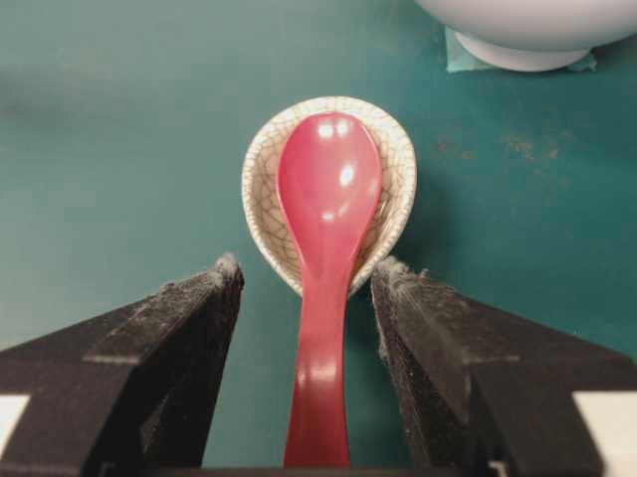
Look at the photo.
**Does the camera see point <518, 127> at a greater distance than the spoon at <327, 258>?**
Yes

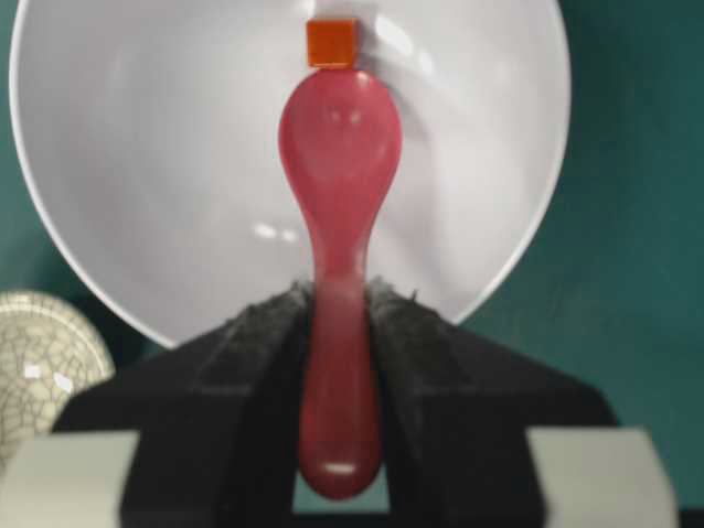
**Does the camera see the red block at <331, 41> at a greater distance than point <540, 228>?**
No

